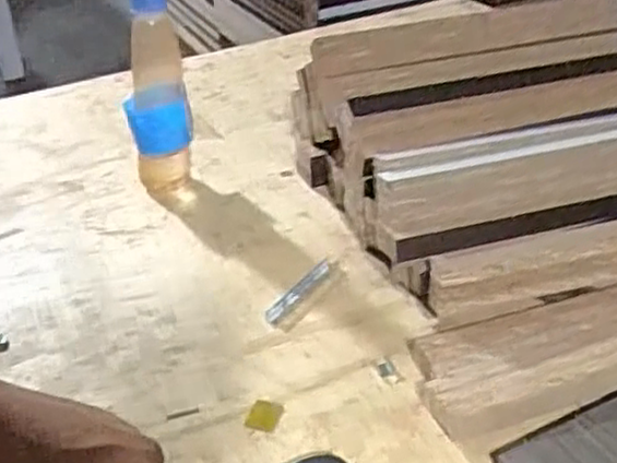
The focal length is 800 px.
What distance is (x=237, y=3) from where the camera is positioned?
2279 mm

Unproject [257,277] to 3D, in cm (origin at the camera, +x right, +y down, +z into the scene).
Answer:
(-4.3, 3.9, 66.7)

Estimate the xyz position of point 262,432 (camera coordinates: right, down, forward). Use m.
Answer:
(-0.030, 0.134, 0.530)

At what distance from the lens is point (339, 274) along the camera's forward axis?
671 mm

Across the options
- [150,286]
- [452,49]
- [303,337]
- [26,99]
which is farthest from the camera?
[26,99]

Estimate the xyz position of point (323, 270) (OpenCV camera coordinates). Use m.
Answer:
(0.013, 0.033, 0.670)

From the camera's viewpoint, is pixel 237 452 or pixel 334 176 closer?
pixel 237 452

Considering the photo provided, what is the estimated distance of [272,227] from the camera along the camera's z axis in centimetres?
73.7

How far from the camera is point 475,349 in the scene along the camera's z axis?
557 millimetres

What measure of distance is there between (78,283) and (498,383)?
1.171ft

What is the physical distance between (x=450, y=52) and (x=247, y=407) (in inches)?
15.14

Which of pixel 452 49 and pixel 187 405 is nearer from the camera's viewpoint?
pixel 187 405

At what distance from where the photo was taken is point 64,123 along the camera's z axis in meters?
0.95

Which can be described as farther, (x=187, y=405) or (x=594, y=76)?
(x=594, y=76)

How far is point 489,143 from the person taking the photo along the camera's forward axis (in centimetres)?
65.1

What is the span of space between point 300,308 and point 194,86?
1.568ft

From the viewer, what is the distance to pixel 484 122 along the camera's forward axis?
67.3cm

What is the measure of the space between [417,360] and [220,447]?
15.3 centimetres

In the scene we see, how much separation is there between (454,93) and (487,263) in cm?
17.8

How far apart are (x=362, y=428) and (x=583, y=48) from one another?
18.37 inches

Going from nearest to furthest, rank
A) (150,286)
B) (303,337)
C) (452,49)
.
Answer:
(303,337) < (150,286) < (452,49)

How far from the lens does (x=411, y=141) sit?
0.66 metres

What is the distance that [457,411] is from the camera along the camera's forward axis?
51.5cm
